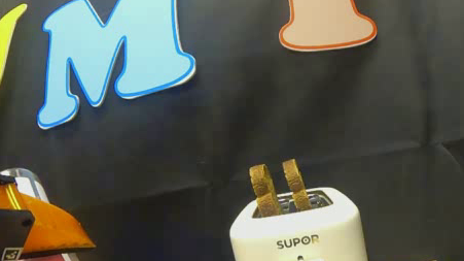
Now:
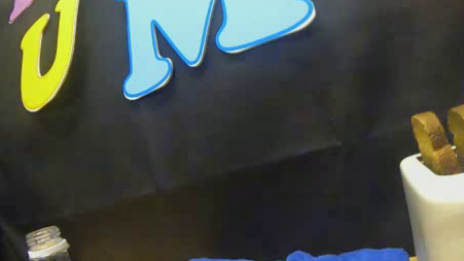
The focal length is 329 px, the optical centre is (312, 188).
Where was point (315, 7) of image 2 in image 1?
[196, 64]
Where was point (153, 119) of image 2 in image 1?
[59, 148]
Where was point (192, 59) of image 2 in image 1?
[95, 100]
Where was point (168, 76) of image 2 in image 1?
[74, 112]
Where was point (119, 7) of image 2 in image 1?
[45, 39]
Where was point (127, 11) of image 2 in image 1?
[50, 44]
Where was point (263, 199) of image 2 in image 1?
[144, 226]
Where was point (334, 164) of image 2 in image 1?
[200, 199]
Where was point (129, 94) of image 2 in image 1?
[41, 123]
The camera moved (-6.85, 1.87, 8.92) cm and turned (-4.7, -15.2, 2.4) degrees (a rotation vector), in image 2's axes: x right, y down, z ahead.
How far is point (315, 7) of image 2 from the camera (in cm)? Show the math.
Match in image 1: (196, 64)
Lens distortion: too large to triangulate
Depth ~ 38.3 cm
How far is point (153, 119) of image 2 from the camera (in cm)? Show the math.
Match in image 1: (59, 148)
Lens distortion: too large to triangulate
Depth ~ 47.5 cm
